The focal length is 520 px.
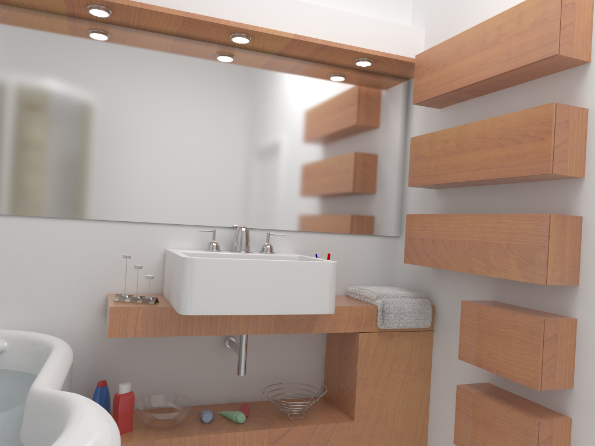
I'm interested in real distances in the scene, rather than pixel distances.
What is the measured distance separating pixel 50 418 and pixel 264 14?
1.95 meters

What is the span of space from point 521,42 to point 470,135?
0.40 meters

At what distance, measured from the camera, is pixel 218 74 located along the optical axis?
2.51 meters

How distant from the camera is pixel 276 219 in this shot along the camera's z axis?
8.62ft

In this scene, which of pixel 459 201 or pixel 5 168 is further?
pixel 459 201

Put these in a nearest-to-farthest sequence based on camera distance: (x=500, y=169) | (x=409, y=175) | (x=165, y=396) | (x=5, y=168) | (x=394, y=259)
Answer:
1. (x=500, y=169)
2. (x=5, y=168)
3. (x=165, y=396)
4. (x=409, y=175)
5. (x=394, y=259)

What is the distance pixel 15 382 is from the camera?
6.20ft

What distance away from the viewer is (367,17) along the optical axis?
2657 millimetres

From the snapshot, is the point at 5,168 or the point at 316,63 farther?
the point at 316,63

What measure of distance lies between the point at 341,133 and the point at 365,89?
0.29 meters

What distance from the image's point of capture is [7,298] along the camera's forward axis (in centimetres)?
220

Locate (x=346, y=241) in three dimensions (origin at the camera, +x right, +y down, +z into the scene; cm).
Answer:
(27, 10, 278)

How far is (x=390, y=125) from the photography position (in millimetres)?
2865

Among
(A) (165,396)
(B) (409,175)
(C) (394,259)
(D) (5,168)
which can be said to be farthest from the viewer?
(C) (394,259)

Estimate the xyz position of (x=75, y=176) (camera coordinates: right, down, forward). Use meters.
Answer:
(-0.98, -0.20, 2.28)

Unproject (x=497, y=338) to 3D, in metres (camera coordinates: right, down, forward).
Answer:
(0.75, 0.44, 1.94)

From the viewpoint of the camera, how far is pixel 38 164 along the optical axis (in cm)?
223

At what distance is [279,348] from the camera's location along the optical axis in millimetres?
2651

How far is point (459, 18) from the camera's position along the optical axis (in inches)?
99.0

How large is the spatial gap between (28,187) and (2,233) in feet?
0.72

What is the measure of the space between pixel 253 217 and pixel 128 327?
0.83 metres

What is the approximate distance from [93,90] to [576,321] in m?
2.17

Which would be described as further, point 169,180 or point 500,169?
point 169,180
